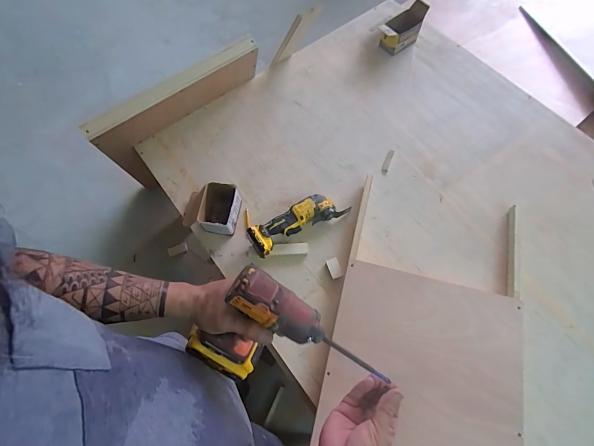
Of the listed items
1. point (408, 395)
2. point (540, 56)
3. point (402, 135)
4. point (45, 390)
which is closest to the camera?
point (45, 390)

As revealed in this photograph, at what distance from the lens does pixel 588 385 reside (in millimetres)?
817

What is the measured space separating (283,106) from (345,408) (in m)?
0.979

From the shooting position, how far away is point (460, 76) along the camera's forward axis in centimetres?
117.0

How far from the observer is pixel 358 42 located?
127.3 centimetres

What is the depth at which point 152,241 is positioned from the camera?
155.7 cm

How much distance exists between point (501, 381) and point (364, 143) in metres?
0.760

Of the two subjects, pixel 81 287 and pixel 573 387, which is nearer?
pixel 81 287

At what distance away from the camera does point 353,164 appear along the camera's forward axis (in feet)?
3.520

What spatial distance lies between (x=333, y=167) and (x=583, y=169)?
77.5cm

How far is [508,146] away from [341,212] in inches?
23.15

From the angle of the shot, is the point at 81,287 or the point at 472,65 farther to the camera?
the point at 472,65

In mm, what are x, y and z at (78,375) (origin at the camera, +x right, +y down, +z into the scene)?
(-149, 104, 223)

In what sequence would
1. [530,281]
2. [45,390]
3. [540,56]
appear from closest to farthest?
[45,390] < [530,281] < [540,56]

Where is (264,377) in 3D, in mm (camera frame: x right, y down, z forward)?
(-123, 591, 1253)

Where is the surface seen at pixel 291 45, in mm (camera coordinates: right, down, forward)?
(-22, -666, 1228)

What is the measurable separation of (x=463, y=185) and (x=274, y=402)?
1.025 meters

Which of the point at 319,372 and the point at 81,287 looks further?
the point at 319,372

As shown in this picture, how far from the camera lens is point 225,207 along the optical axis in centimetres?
100.7

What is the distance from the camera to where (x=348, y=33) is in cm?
129.2

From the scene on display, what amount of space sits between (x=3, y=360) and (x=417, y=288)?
31.86 inches

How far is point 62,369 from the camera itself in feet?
0.699

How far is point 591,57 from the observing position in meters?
1.785
